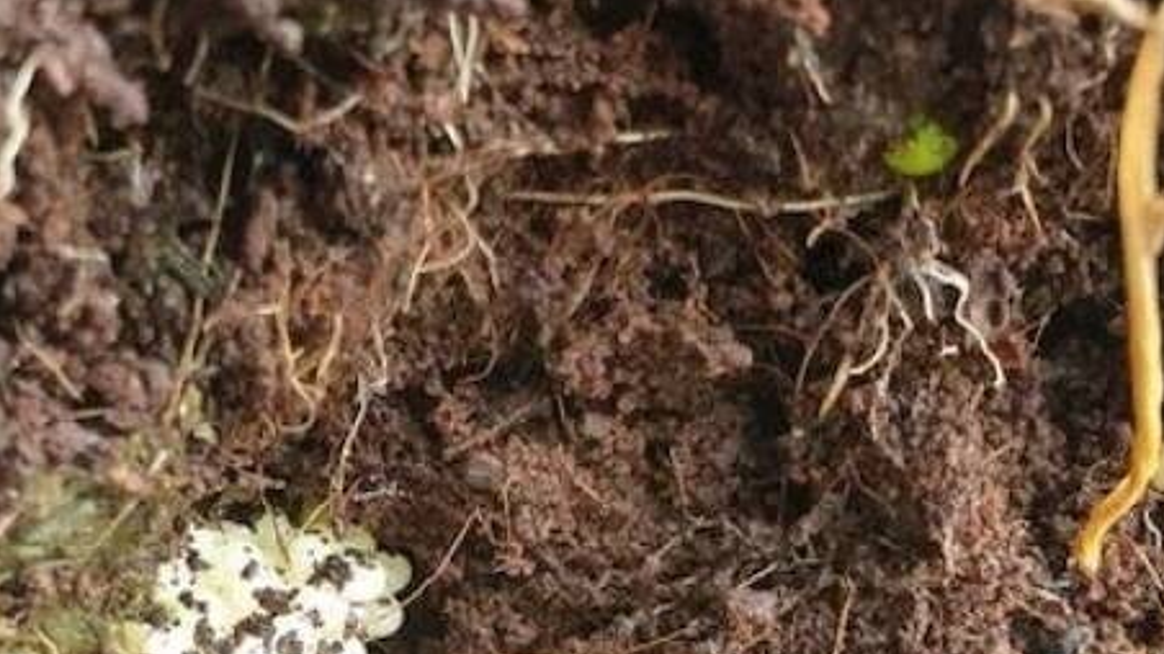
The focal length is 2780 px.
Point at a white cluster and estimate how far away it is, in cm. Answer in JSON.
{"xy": [269, 616], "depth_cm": 17.9}
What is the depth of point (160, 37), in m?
0.150
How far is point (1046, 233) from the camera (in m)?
0.165
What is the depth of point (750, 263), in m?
0.169
